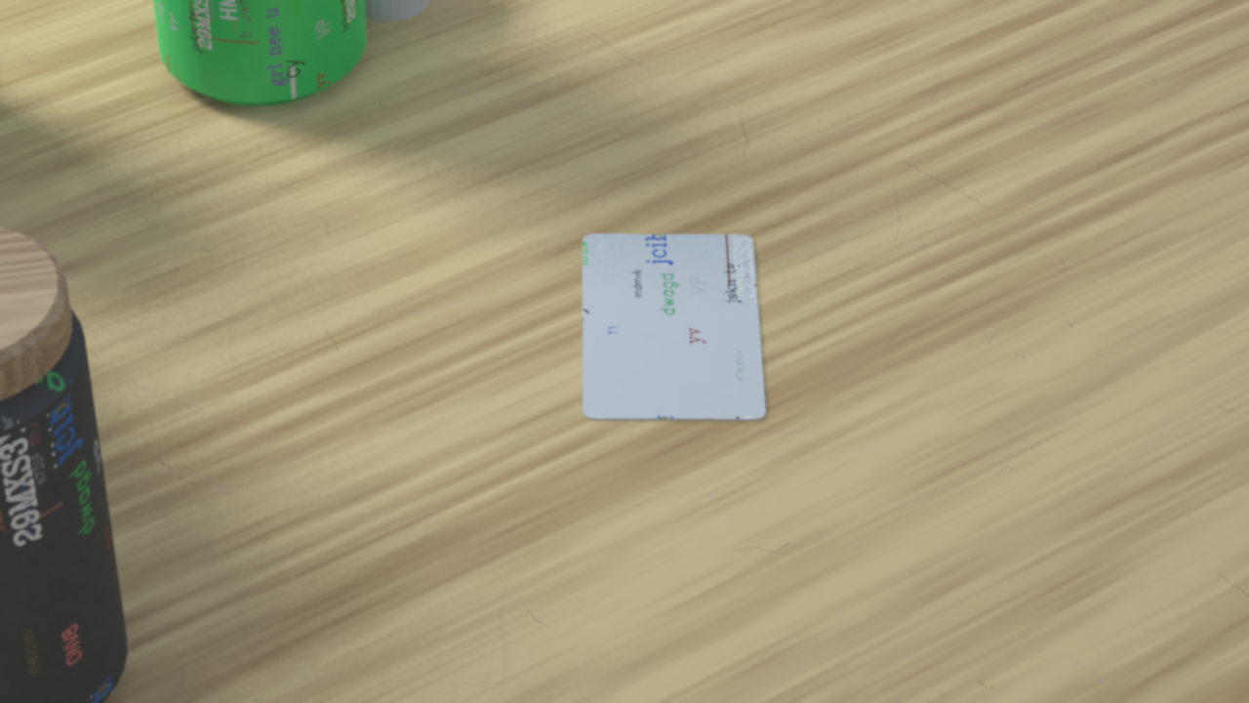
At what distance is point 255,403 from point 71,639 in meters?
0.138

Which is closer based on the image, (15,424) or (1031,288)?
(15,424)

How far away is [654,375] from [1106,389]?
0.445 ft

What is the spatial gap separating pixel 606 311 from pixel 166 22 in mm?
186

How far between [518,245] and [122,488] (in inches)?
6.19

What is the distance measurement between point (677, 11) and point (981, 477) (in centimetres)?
24.8

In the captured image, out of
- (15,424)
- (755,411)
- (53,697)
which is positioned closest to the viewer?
(15,424)

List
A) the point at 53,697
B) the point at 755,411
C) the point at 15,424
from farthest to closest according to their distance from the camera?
the point at 755,411, the point at 53,697, the point at 15,424

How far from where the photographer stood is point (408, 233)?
92.4cm

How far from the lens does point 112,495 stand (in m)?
0.834

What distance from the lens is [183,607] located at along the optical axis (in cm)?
80.1

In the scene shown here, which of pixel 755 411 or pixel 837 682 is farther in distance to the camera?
pixel 755 411

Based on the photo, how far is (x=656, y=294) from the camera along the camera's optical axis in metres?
0.903

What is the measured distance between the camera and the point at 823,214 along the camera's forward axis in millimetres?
935

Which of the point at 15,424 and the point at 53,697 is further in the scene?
the point at 53,697

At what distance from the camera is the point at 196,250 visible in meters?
0.916

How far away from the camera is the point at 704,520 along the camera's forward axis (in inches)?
32.67

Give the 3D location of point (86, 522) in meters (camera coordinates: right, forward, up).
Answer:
(-0.134, 0.728, -0.043)

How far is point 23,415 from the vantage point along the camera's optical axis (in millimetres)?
690

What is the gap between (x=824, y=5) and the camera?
102.3 cm

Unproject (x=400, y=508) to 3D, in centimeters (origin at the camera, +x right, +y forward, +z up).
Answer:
(-6.4, 83.2, -4.5)

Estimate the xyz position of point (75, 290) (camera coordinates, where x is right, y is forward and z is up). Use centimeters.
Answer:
(-17.0, 90.1, 1.9)

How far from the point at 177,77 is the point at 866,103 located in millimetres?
231
